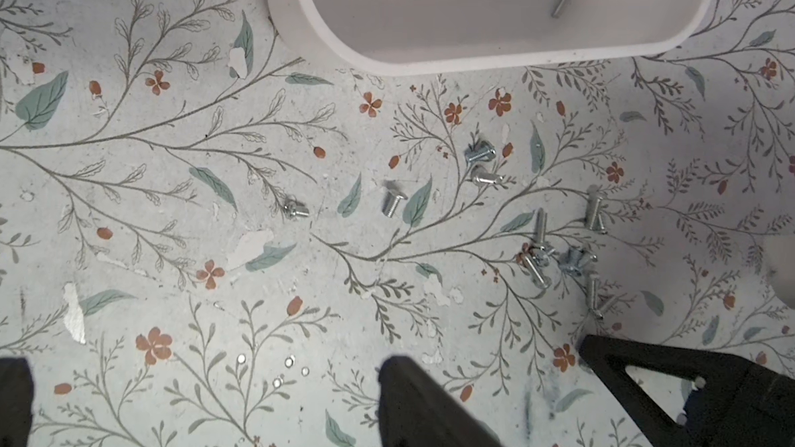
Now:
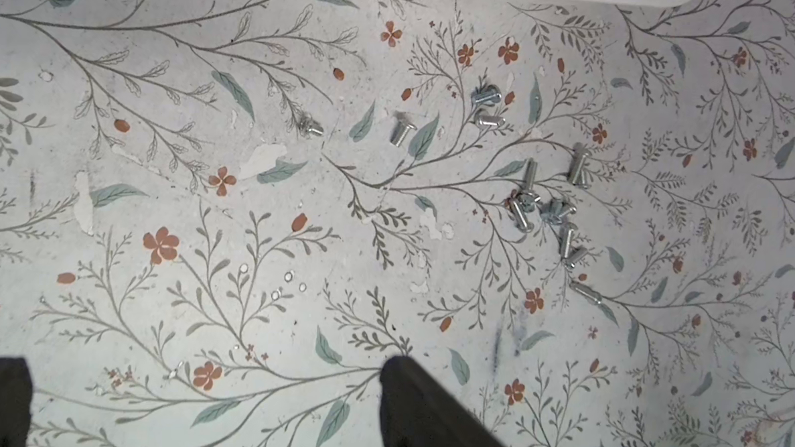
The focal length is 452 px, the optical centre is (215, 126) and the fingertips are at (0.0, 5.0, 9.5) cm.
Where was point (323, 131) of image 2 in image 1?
[309, 212]
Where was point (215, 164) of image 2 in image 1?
[202, 258]
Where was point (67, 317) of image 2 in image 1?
[67, 427]
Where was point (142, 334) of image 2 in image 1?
[143, 436]
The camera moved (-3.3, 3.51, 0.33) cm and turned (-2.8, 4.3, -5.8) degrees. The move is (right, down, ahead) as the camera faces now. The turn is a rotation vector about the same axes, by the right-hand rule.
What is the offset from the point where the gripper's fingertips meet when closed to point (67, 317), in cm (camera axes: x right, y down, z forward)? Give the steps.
Match in image 1: (67, 427)
Lens distortion: small, but non-square pixels can throw off triangulation
Estimated depth: about 23.4 cm
Right of the camera: about -7.6 cm
Down from the camera: about 9.3 cm
From the fingertips = (right, down, depth) - fingertips = (-7.6, 9.3, 23.4) - (0.0, 5.0, 9.5) = (-7.6, 4.3, 13.9) cm
Is that point where the fingertips would close? no
